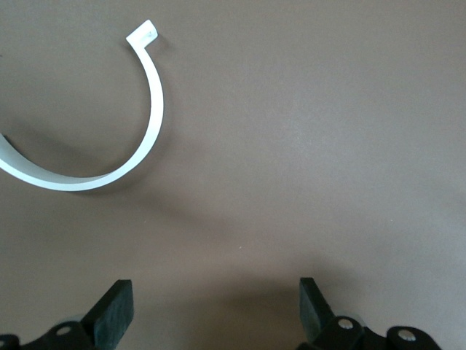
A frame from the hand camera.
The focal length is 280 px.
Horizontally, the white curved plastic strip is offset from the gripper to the left.
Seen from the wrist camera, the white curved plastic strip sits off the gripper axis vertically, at 6.8 centimetres up.
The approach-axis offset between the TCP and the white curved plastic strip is 8.6 centimetres.
